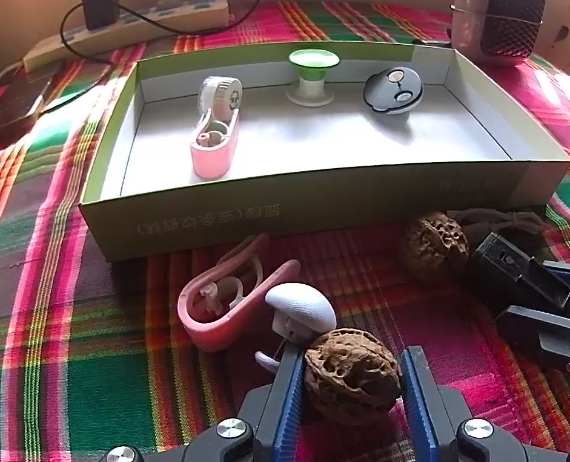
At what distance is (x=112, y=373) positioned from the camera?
4.84 inches

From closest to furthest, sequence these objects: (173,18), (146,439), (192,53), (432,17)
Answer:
(146,439)
(192,53)
(173,18)
(432,17)

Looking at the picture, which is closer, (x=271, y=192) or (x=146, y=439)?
(x=146, y=439)

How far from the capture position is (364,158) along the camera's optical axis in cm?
20.2

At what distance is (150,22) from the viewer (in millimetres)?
349

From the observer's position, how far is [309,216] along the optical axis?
0.16 meters

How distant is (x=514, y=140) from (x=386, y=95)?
8.9cm

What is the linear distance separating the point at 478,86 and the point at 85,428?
0.30 meters

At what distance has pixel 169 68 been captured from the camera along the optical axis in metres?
0.23

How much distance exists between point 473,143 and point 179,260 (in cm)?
19.2

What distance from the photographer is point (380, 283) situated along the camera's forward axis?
147mm

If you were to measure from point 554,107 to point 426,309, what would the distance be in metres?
0.29

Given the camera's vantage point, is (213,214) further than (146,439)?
Yes

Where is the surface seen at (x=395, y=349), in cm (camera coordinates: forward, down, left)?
(12.8, 4.3, -4.0)

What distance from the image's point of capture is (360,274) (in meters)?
0.15

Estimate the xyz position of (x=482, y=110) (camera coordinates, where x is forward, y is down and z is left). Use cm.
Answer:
(23.1, -9.0, -13.7)

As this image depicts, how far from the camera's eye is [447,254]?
0.431ft

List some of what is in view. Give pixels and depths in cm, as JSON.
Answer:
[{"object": "power strip", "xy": [129, 31], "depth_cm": 35.0}, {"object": "pink tape dispenser", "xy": [215, 124], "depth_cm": 20.3}, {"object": "brown walnut", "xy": [351, 375], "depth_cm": 9.8}, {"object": "grey key fob", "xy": [394, 91], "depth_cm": 22.6}, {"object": "green box", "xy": [329, 203], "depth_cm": 15.2}, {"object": "green spool", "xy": [314, 76], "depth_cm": 22.7}]
